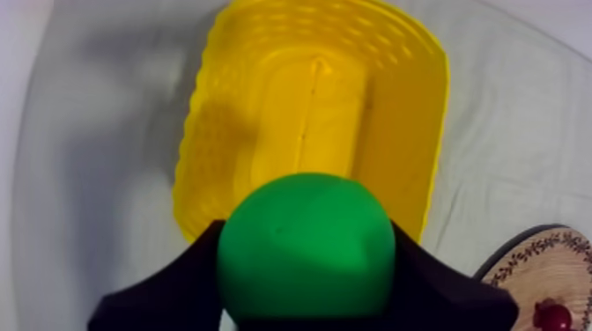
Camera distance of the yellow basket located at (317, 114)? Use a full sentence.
The range from the camera to the yellow basket located at (317, 114) is 348 mm.
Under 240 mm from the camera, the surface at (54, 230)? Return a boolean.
false
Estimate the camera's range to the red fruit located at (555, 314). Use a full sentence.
The red fruit located at (555, 314) appears at a camera distance of 347 mm.
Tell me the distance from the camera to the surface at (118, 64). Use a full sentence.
The surface at (118, 64) sits 335 mm from the camera.
